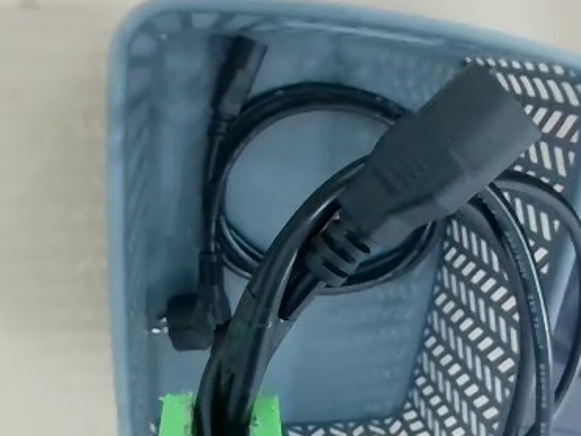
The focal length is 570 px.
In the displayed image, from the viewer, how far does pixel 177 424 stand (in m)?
0.123

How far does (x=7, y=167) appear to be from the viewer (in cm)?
32.0

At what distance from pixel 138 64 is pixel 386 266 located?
214mm

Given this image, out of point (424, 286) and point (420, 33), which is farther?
point (424, 286)

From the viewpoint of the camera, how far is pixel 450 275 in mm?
378

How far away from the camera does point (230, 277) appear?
0.368 m

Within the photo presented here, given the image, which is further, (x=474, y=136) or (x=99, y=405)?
(x=99, y=405)

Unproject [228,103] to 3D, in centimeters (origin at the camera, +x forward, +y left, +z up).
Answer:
(31.7, 3.4, 6.5)

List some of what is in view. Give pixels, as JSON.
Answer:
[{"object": "thick cable", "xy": [292, 268]}]

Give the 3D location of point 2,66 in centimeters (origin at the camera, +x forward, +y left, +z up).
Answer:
(30.1, 16.9, 9.4)

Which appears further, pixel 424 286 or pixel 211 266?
pixel 424 286

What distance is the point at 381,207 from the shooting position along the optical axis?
0.376ft

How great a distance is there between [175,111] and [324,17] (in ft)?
0.454

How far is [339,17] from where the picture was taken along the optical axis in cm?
21.1

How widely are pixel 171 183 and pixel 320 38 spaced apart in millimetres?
125

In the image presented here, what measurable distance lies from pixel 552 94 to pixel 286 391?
273 millimetres

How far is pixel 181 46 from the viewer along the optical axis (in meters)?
0.316

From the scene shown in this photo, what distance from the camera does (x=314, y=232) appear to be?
126mm
